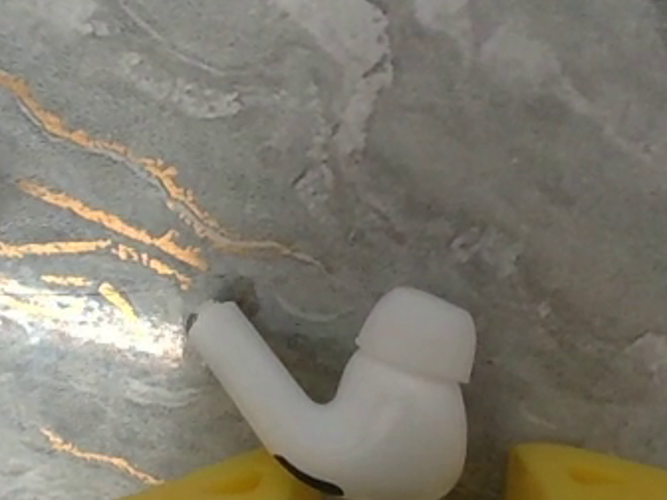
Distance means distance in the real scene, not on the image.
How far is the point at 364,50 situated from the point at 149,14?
0.023 metres

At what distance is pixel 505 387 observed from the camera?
9.0 cm

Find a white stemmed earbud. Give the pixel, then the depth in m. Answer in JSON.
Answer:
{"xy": [368, 407], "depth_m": 0.082}

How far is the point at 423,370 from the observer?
0.268ft

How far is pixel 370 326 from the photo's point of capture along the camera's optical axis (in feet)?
0.279

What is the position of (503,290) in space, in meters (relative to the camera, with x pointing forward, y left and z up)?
(0.086, -0.019, -0.005)

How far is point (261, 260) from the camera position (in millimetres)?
89

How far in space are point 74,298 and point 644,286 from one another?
6.5 cm

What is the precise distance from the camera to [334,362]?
9.2 centimetres

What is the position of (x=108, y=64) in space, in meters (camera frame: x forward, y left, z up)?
(0.084, 0.024, 0.020)

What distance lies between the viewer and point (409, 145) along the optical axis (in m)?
0.082

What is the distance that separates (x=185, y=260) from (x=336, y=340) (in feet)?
0.063

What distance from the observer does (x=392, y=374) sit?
0.082 metres

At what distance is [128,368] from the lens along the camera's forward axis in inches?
3.76
